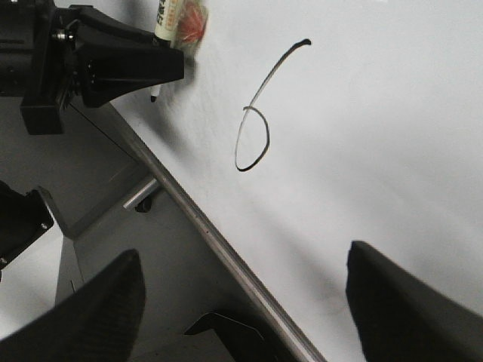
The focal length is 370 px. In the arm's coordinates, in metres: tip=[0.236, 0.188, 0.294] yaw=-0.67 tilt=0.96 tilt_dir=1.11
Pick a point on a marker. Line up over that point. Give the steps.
Marker: pixel (164, 11)
Where the gripper would land: (315, 345)
Error right in the picture: about -0.061 m
Error up in the picture: about 0.201 m
Picture right, in the arm's axes = (cos(yaw), sin(yaw)) = (cos(-0.67), sin(-0.67)) = (0.784, -0.621)
Picture up, in the arm's axes = (-sin(yaw), cos(yaw)) = (0.621, 0.784)
Move = error right * picture right + error up * picture up = -0.061 * (0.784, -0.621) + 0.201 * (0.621, 0.784) = (0.077, 0.195) m
Goal = tip + move = (0.236, 0.188) + (0.077, 0.195) = (0.313, 0.383) m
Length of the move = sqrt(0.077^2 + 0.195^2) = 0.210 m
Lined up to begin with (within 0.02 m)? 0.210 >= 0.02, so no
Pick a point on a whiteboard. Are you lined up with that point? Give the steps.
Whiteboard: pixel (373, 109)
Where the gripper would land: (315, 345)
Error right in the picture: about 0.056 m
Error up in the picture: about 0.088 m
Picture right, in the arm's axes = (cos(yaw), sin(yaw)) = (cos(-0.67), sin(-0.67)) = (0.784, -0.621)
Picture up, in the arm's axes = (-sin(yaw), cos(yaw)) = (0.621, 0.784)
Move = error right * picture right + error up * picture up = 0.056 * (0.784, -0.621) + 0.088 * (0.621, 0.784) = (0.099, 0.034) m
Goal = tip + move = (0.236, 0.188) + (0.099, 0.034) = (0.335, 0.222) m
Length of the move = sqrt(0.099^2 + 0.034^2) = 0.105 m
Lined up (within 0.02 m)? 0.105 >= 0.02, so no
